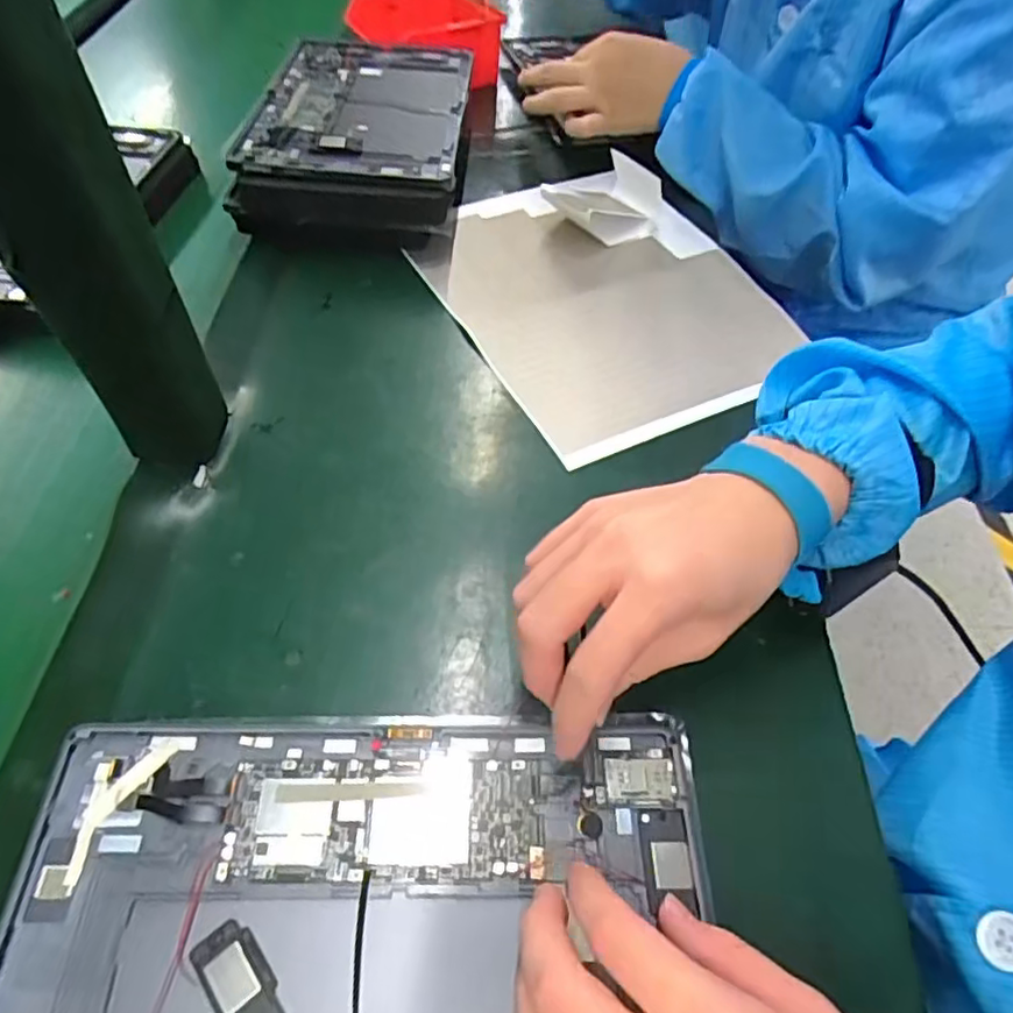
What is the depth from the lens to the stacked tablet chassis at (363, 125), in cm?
59.8
